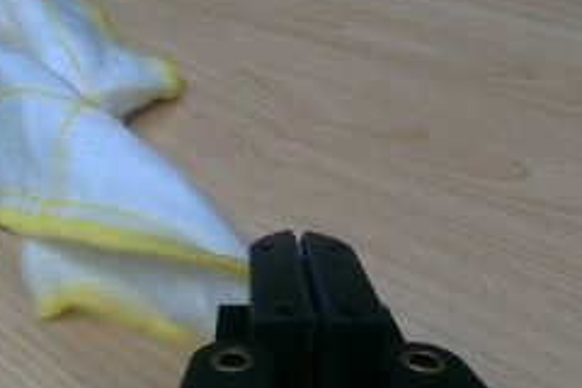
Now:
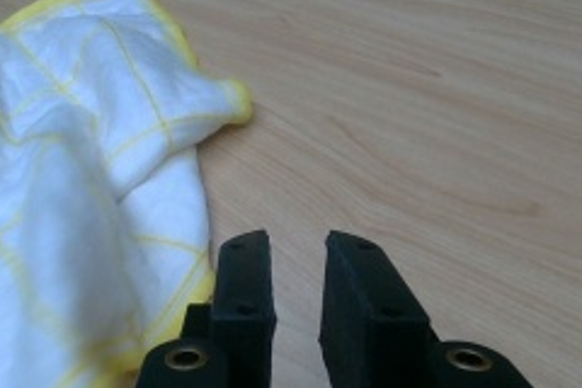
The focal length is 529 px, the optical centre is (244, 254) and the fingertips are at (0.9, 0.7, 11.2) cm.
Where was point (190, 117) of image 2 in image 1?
[117, 89]
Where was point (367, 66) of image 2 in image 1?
[279, 24]
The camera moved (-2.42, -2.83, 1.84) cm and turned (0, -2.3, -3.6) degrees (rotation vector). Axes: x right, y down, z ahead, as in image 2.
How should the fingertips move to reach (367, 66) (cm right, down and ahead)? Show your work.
In image 1: (279, 24)
Lens distortion: small
With the camera's turn undone = (279, 24) rotated by (0, 2.3, 3.6) degrees = (315, 26)
Shift in x = 315 - 367 = -52 px
Pixels from centre = 315 - 244 = 71 px
Depth = (focal length · move right - pixels from centre · move ahead) / shift = (529 · (-2.42) - 71 · 1.84) / (-52) = (-1280.18 - 130.64) / (-52) = -1410.82 / (-52) = 27.1 cm
Right of the camera = (x - centre x) · depth / focal length = (367 - 244) · 27.1 / 529 = 6.3 cm
Down from the camera = (y - centre y) · depth / focal length = (66 - 254) · 27.1 / 529 = -9.6 cm
Offset = (right, down, depth) - fingertips = (6.3, -9.6, 27.1) - (0.9, 0.7, 11.2) = (5.4, -10.3, 15.9) cm
Between the fingers? no
